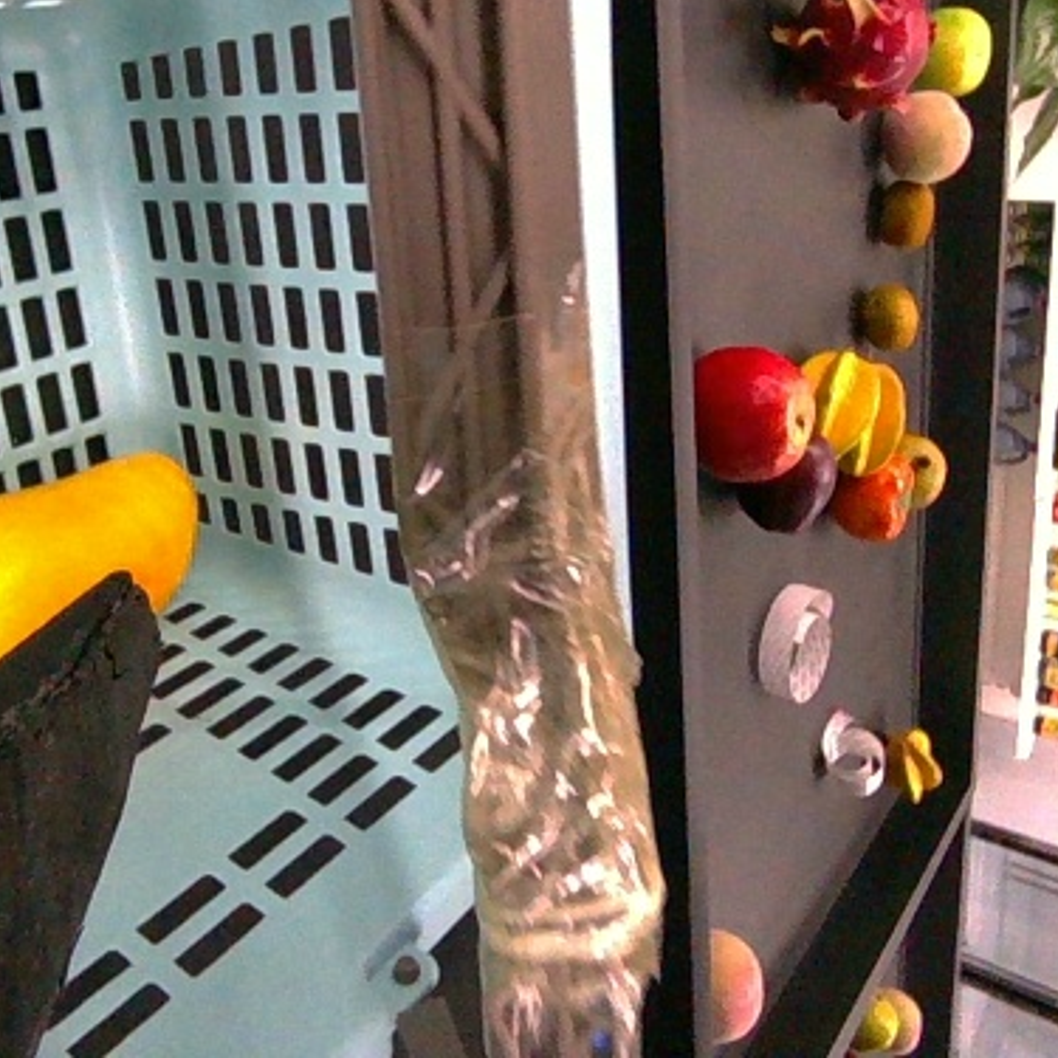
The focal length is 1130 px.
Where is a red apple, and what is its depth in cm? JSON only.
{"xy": [754, 396], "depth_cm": 79.7}
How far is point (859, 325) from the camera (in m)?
1.101
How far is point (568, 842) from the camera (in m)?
0.098
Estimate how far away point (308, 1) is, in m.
0.330
